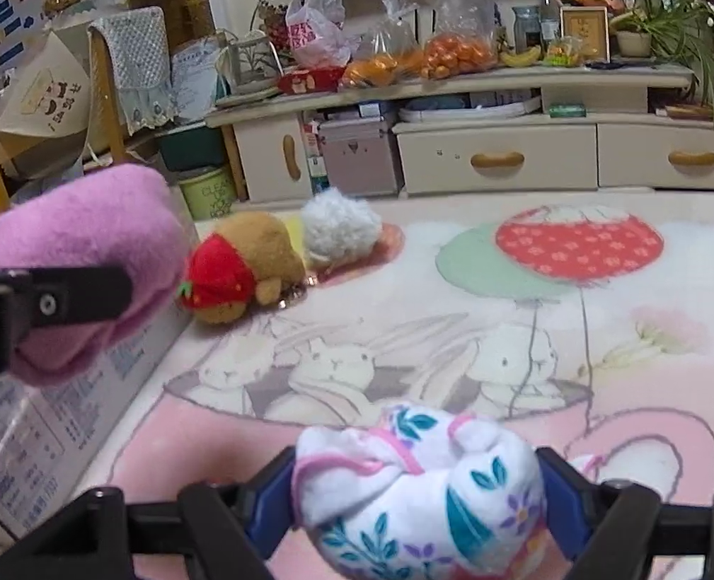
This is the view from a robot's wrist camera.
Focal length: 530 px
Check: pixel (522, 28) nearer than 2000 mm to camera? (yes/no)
Yes
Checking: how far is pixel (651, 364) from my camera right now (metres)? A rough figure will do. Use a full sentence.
Measured from the camera, pixel (651, 364) is 0.26 m away.
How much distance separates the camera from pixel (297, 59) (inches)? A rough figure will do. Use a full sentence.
In this image, the depth of pixel (297, 59) is roughly 54 in.
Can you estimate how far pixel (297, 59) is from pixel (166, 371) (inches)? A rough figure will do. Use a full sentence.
Pixel (166, 371) and pixel (297, 59) are 48 in apart.
